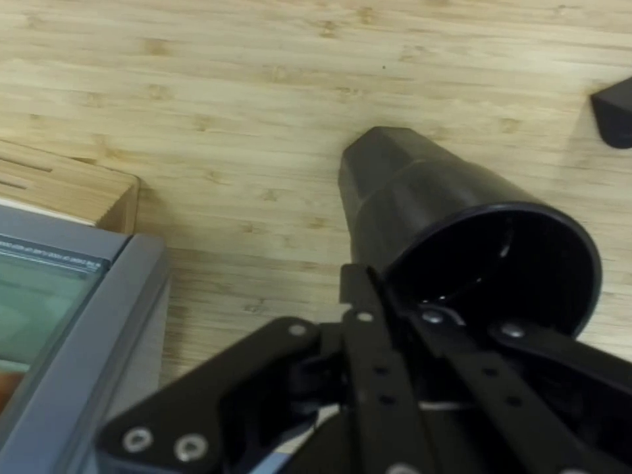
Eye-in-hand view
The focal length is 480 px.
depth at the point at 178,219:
307 millimeters.
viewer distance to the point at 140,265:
210 millimeters.
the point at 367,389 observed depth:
92 millimeters.
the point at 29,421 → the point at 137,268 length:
80 millimeters.
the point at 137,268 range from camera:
207 millimeters.
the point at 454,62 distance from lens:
255 millimeters.
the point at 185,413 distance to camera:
89 millimeters.
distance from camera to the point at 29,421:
139 millimeters.
